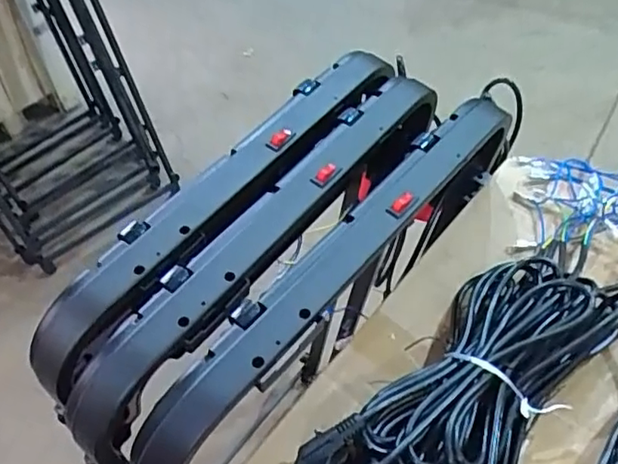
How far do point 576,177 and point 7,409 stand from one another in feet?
4.547

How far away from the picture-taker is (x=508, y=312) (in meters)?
0.531

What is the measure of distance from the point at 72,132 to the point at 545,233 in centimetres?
202.4

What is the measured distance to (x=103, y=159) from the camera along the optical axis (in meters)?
2.095

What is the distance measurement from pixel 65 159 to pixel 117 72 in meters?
0.488

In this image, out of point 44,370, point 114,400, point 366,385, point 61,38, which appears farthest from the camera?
point 61,38

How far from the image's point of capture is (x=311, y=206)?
0.510 metres

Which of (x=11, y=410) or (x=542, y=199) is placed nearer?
(x=542, y=199)

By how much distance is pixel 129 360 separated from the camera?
441mm

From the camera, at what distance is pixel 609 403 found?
526 mm

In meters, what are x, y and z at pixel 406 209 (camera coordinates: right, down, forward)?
(0.081, -0.018, 0.492)

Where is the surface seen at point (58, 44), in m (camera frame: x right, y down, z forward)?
(-0.900, -0.672, 2.146)

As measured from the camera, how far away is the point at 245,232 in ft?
1.629

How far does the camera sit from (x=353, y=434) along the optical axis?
449 mm

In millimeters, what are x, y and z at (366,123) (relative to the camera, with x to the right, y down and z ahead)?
(54, -102, 563)

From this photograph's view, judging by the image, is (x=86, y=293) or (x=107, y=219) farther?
(x=107, y=219)

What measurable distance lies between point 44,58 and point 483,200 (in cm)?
200.4

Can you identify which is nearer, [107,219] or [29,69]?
[107,219]

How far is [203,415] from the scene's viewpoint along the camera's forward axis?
1.388ft

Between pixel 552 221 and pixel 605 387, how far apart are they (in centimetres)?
18.1

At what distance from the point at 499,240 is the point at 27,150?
2.043 metres

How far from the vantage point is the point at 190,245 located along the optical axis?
1.636 ft

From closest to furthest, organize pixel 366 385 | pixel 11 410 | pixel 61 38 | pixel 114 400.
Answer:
1. pixel 114 400
2. pixel 366 385
3. pixel 11 410
4. pixel 61 38
